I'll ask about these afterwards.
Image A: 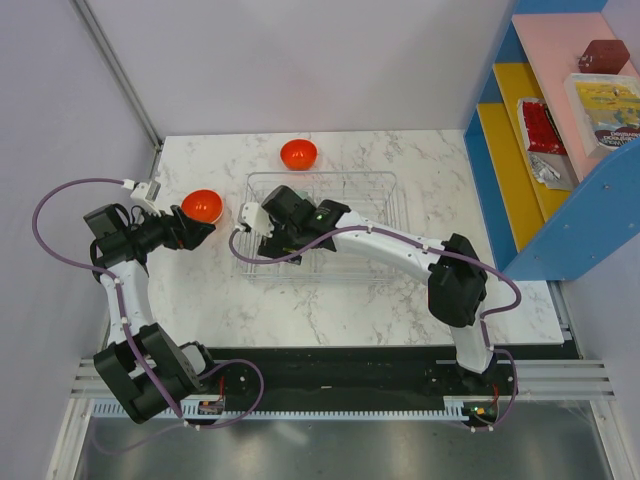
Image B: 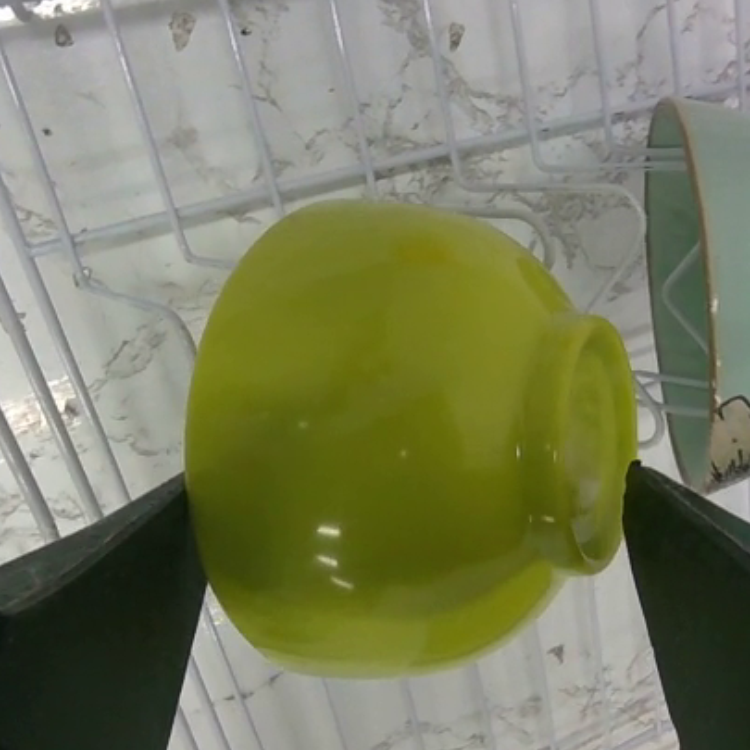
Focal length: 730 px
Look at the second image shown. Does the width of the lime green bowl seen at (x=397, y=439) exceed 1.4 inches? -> Yep.
